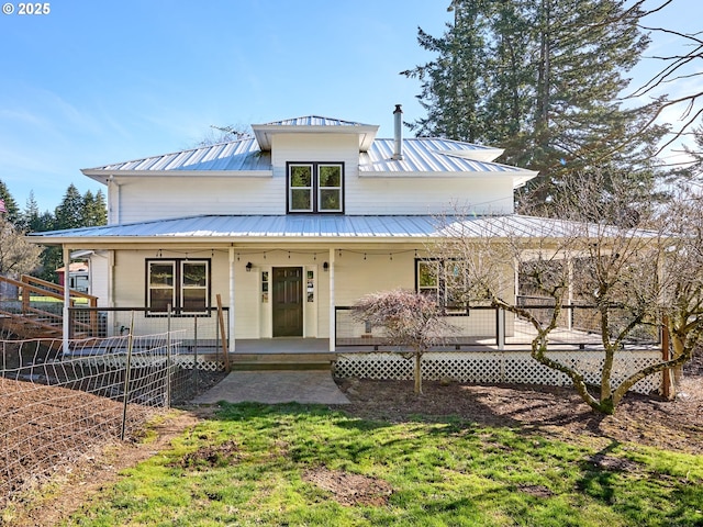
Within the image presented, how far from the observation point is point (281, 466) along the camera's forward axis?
4852mm

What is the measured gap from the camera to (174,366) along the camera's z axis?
30.8 feet

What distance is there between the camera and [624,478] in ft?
16.1

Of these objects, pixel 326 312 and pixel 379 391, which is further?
pixel 326 312

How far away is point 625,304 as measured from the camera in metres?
7.00

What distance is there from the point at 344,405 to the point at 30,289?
10.5m

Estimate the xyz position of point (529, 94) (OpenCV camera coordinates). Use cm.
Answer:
(1152, -1088, 2672)

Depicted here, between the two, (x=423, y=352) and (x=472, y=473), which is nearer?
(x=472, y=473)

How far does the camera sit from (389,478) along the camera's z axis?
15.2 feet

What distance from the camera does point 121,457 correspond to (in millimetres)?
4941

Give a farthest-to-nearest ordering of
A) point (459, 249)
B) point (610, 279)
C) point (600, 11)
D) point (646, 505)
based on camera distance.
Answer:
point (459, 249) > point (610, 279) > point (646, 505) > point (600, 11)

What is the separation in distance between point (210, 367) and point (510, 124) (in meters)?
23.7

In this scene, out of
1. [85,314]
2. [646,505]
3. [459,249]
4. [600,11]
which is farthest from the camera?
[85,314]

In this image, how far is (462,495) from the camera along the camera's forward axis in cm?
430

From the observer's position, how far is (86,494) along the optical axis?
4.02m

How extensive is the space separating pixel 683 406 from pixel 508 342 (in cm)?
373

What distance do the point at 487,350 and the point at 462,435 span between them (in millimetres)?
4213

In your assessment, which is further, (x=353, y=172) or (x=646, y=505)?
(x=353, y=172)

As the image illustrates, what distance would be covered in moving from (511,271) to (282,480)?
294 inches

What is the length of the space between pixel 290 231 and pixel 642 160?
8688mm

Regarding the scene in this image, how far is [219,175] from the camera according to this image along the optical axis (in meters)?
12.4

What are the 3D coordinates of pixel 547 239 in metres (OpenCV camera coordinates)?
(4.18, -0.50, 8.82)

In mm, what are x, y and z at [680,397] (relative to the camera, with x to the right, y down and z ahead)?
(7449, 3047, 9375)
